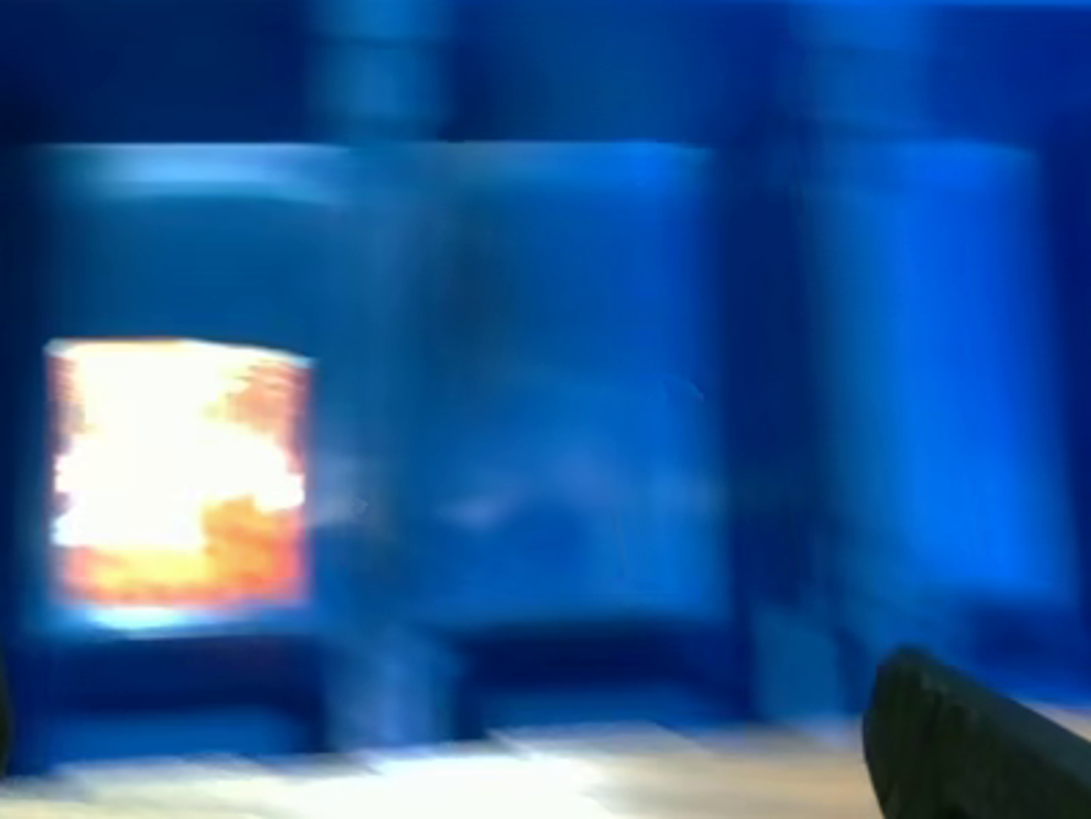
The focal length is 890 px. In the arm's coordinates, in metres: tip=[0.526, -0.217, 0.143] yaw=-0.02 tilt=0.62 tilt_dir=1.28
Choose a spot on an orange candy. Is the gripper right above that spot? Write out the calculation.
Orange candy: at (182, 479)
Spot straight below the gripper: (350, 572)
Gap right in the picture ≈ -0.043 m
Gap up in the picture ≈ 0.023 m
Picture right, in the arm's axes = (cos(yaw), sin(yaw)) = (cos(-0.02), sin(-0.02)) = (1.000, -0.020)
Picture up, in the arm's axes = (-sin(yaw), cos(yaw)) = (0.020, 1.000)
Move = gap right × picture right + gap up × picture up = -0.043 × (1.000, -0.020) + 0.023 × (0.020, 1.000) = (-0.043, 0.024) m
New position = tip + move = (0.526, -0.217) + (-0.043, 0.024) = (0.483, -0.193) m
Distance to move = √((-0.043)² + 0.024²) = 0.049 m
Lined up (within 0.02 m)? 0.049 ≥ 0.02, so no
